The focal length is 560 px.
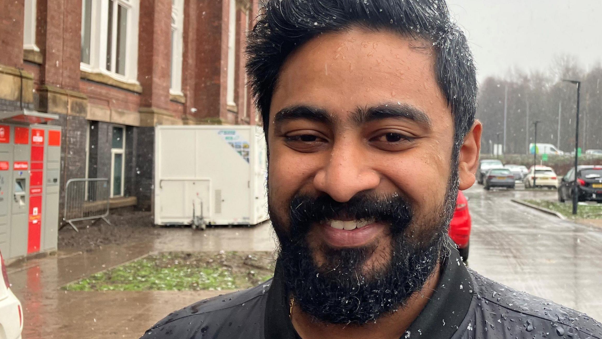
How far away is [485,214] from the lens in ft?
63.9

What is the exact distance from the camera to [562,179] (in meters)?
25.4

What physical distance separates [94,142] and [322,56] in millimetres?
14791

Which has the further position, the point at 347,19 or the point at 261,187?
the point at 261,187

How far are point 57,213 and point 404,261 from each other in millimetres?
10052

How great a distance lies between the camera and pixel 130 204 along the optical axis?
17.0 meters

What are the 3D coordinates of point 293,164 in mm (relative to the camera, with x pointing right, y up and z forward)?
(-19, 12, 1445)

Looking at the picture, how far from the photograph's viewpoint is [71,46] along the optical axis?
13.1 metres

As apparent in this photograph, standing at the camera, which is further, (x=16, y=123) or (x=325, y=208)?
(x=16, y=123)

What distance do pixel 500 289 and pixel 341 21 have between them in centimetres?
82

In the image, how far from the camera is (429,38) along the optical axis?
57.6 inches

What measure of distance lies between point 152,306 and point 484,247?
7.52 meters

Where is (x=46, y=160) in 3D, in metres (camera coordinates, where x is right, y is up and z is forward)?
(-4.52, 0.15, 10.04)

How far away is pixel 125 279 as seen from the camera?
26.1 ft

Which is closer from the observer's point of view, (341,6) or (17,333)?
(341,6)

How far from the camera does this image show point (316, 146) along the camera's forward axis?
1.46 meters

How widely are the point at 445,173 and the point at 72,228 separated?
1282cm

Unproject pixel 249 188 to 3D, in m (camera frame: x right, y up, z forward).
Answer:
(-1.30, -0.49, 14.24)

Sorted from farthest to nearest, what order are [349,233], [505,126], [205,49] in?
1. [505,126]
2. [205,49]
3. [349,233]

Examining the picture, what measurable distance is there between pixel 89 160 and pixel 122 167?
1997 millimetres

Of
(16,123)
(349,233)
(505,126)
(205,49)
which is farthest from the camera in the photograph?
(505,126)

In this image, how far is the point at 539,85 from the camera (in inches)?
1345

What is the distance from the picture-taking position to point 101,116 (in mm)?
14929
